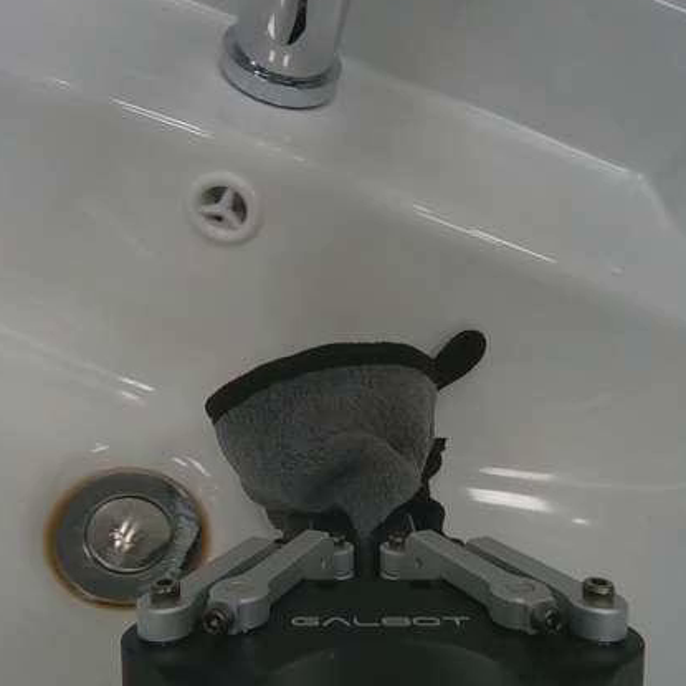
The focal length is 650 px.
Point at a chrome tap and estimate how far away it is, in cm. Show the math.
Position in the image: (290, 33)
Edges: (232, 23), (339, 45)
Apparent size = sqrt((339 - 232)**2 + (45 - 23)**2) = 109 px
Physical size ~ 4.3 cm
Distance from the camera = focal length * physical size / apparent size = 650 * 4.3 / 109 = 25.6 cm
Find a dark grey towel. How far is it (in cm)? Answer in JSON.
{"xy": [329, 433], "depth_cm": 19.2}
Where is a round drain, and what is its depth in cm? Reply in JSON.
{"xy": [124, 533], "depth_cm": 25.5}
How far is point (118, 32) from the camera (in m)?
0.250
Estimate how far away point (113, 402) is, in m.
0.269
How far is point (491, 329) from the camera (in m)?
0.256
